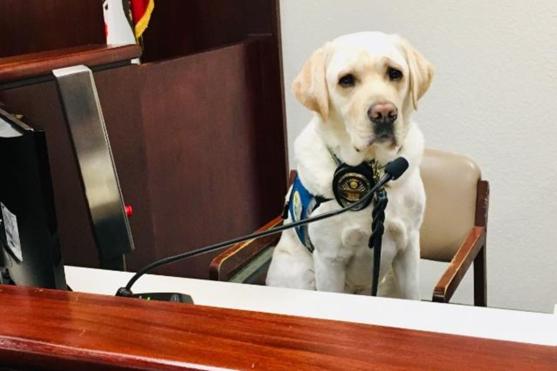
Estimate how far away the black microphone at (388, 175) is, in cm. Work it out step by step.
Edges: (115, 296), (406, 171)
Physical span parallel to the image plane ≈ 39.5 cm
Span in pixels = √((406 − 115)² + (296 − 171)²) = 317 px
Focal length ≈ 690 px
Distance = focal length × physical span ÷ span in pixels = 690 × 39.5 ÷ 317 = 86.0 cm
